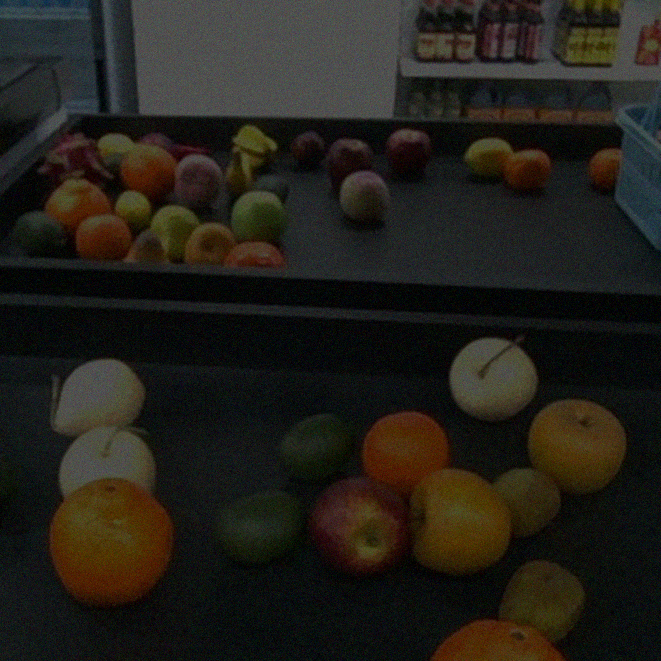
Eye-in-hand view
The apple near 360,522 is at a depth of 70.2 cm.
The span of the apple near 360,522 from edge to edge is 8.1 cm.
